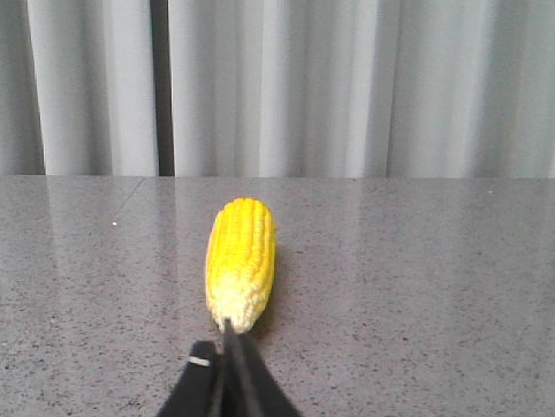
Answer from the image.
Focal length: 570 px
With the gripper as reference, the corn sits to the right.
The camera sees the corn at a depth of 36 centimeters.
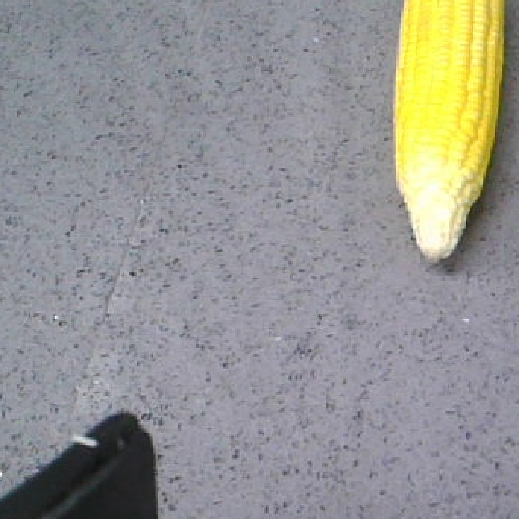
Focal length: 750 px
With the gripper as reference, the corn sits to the right.
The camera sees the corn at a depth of 33 centimeters.
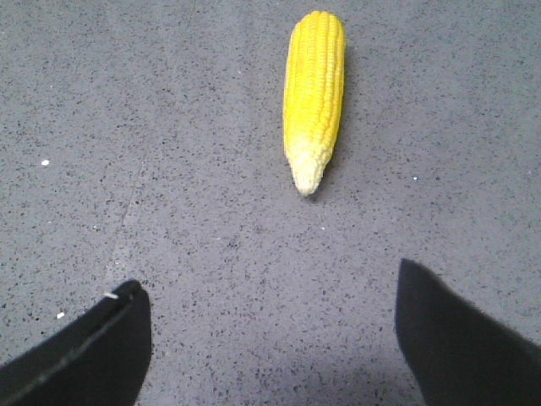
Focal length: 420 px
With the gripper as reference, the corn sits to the right.
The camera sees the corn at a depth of 33 centimeters.
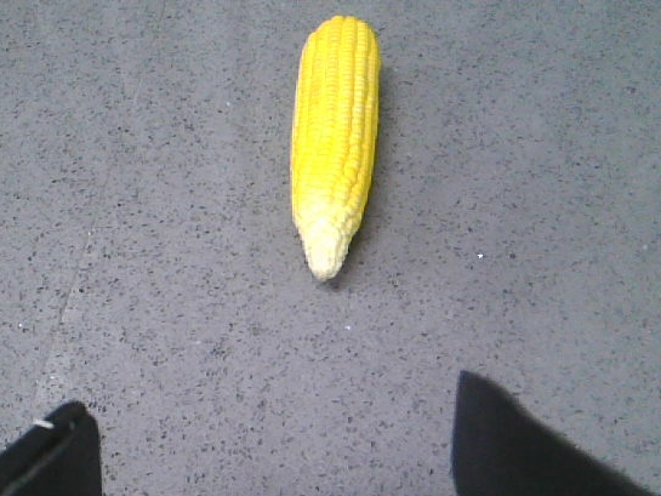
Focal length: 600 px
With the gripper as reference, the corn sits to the right.
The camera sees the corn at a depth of 33 centimeters.
